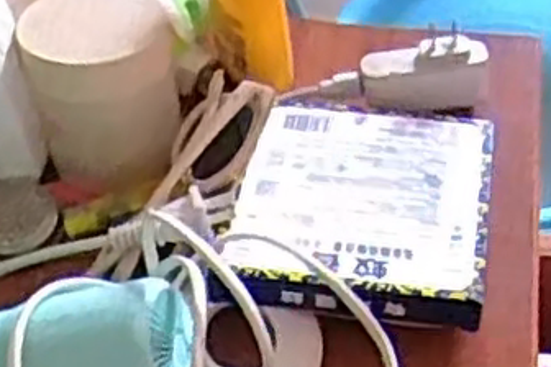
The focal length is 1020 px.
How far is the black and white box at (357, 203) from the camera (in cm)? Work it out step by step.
Edges: (231, 220), (489, 219)
True size ≈ 13.9 cm
Size in the image = √((489 - 231)² + (220 - 219)²) = 258 px
Depth = focal length × true size / size in the image = 1020 × 13.9 / 258 = 55.0 cm
